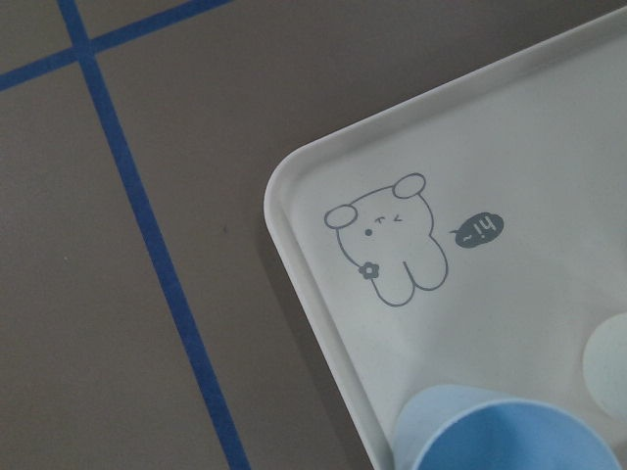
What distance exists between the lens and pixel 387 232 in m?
0.25

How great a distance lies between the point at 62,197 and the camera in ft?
0.83

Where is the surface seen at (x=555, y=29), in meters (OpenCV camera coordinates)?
(0.142, -0.122, 0.266)

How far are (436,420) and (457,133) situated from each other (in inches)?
5.96

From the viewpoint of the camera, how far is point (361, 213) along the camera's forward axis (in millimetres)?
248

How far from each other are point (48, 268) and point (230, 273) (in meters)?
0.10

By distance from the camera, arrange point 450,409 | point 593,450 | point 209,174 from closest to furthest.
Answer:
point 593,450 < point 450,409 < point 209,174

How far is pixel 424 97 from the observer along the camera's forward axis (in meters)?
0.25

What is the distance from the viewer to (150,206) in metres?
0.25

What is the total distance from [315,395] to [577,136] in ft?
0.66

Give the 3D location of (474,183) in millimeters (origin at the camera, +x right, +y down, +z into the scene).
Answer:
(88, -30, 250)

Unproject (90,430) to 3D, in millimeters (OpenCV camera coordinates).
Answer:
(-115, 100, 235)

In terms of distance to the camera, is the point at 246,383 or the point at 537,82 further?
the point at 537,82

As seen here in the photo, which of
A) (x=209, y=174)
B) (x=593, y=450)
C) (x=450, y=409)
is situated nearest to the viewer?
(x=593, y=450)

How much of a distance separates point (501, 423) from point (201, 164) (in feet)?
0.67

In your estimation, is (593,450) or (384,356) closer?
(593,450)

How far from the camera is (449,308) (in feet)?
0.79

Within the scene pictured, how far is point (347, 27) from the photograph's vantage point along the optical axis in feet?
0.87

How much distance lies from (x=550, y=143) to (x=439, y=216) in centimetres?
7.6

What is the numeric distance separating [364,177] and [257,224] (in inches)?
2.55

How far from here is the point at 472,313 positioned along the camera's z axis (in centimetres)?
24.1

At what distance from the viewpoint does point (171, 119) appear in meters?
0.26
